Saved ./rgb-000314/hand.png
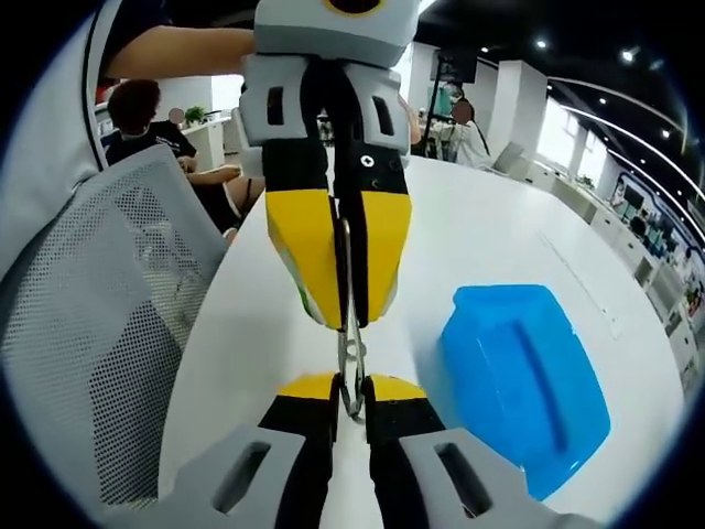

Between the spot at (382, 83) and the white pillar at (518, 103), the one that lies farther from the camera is the white pillar at (518, 103).
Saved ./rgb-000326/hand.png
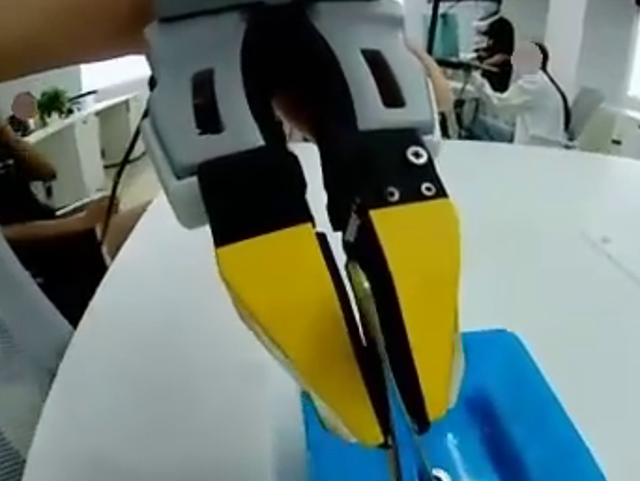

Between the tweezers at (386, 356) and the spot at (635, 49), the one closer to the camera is the tweezers at (386, 356).
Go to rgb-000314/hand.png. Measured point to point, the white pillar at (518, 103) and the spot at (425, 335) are 447.7 cm apart.
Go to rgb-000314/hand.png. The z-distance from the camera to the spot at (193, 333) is 16.3 cm.
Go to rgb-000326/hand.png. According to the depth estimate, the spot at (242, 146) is 8.9 cm from the camera.
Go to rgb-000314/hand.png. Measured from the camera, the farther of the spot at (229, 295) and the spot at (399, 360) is the spot at (229, 295).
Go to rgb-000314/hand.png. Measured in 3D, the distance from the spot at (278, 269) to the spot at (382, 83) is 19.9 cm.
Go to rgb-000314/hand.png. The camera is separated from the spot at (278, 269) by 23.6 cm.
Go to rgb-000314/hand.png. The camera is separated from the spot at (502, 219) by 41.2 cm.
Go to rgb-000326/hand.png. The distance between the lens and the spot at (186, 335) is 30.0 cm.
